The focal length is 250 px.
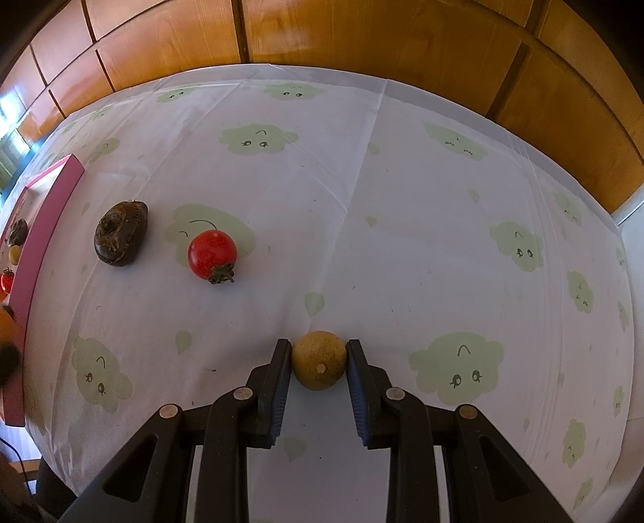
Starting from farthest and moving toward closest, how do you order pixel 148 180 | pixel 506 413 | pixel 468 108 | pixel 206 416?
pixel 468 108, pixel 148 180, pixel 506 413, pixel 206 416

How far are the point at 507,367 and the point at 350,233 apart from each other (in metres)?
0.138

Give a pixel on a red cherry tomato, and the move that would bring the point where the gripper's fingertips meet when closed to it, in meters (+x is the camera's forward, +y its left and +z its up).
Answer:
[211, 251], offset (-0.009, 0.056, 0.052)

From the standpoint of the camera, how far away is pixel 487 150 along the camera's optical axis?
192 millimetres

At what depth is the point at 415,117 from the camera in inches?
7.88

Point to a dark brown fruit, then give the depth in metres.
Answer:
(120, 233), 0.120 metres

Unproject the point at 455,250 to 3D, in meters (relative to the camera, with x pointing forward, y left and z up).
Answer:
(0.146, -0.092, 0.020)

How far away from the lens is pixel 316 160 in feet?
0.555

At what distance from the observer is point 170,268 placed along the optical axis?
0.136 meters

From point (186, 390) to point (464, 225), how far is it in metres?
0.209

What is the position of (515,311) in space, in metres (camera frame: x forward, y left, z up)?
(0.132, -0.140, -0.022)

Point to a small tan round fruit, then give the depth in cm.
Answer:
(318,359), 10.3 cm

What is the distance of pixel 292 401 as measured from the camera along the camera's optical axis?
11.3 cm

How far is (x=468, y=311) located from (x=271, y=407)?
0.126 meters

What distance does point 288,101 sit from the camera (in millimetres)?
201

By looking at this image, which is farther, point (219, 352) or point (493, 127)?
point (493, 127)

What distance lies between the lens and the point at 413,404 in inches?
2.78

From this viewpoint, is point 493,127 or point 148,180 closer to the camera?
point 148,180

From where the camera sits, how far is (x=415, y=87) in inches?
9.02

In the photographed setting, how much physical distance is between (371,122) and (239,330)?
206mm
